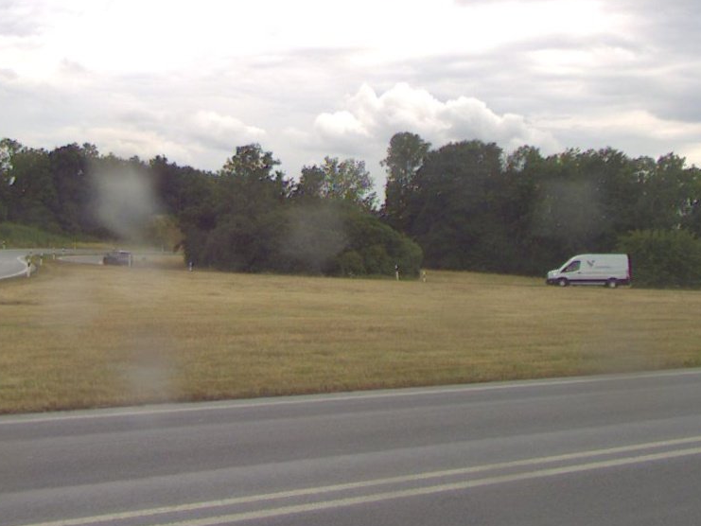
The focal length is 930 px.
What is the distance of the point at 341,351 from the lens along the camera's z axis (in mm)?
16861

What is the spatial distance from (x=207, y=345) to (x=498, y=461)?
958 centimetres

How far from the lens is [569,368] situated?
15.8 metres

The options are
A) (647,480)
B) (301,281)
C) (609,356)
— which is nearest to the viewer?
(647,480)

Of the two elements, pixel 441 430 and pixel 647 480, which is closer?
pixel 647 480

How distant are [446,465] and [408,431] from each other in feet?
5.23

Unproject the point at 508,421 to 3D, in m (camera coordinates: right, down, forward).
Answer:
(1.55, 1.55, 9.92)

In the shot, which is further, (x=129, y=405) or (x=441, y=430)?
(x=129, y=405)

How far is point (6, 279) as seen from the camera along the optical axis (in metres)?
43.1

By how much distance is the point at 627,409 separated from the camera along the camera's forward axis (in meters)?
11.3

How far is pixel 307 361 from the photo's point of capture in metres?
15.4

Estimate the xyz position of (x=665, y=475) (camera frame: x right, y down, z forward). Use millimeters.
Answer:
(2331, 1560, 7643)

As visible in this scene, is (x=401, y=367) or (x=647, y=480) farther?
(x=401, y=367)

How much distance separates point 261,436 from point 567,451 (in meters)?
2.57

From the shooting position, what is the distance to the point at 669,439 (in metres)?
9.22

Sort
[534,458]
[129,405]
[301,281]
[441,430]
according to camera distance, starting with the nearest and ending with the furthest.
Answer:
[534,458] → [441,430] → [129,405] → [301,281]

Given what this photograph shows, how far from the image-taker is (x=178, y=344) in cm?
1690

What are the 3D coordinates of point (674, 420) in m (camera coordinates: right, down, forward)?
(3.34, 1.61, 10.67)

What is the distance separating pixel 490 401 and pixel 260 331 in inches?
387

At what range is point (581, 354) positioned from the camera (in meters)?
19.1

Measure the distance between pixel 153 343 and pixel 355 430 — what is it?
8482 millimetres

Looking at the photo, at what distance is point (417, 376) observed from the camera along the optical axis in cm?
1370

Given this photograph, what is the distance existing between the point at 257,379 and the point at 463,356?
5706 millimetres
